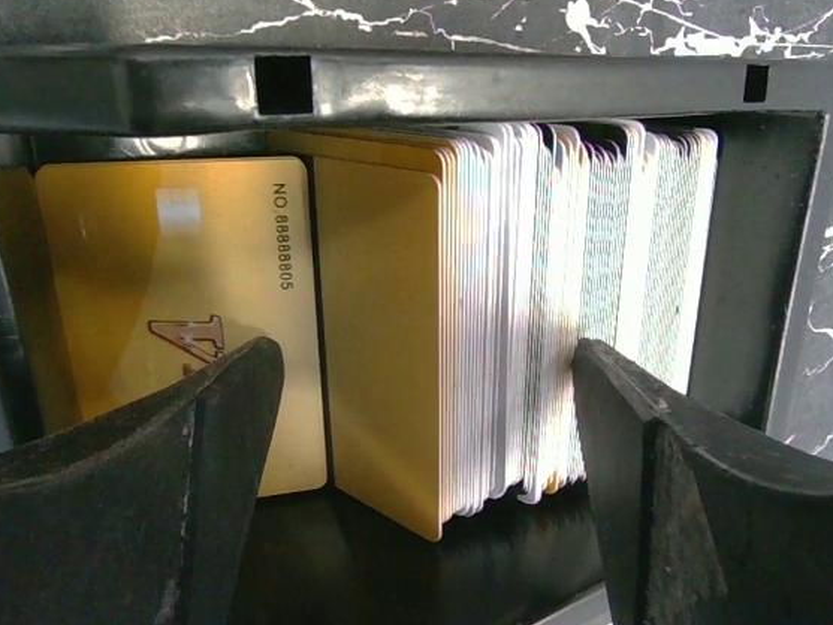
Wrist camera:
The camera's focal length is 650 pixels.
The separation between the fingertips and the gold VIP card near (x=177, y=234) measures 2.3 in.
